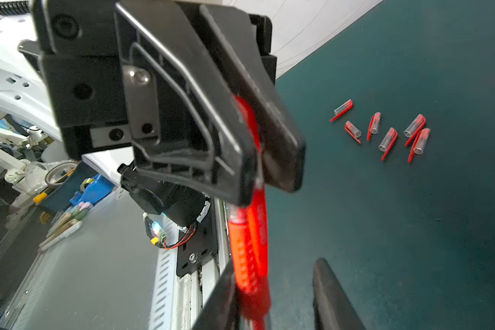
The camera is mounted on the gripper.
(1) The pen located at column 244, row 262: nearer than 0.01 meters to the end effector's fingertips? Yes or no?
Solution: no
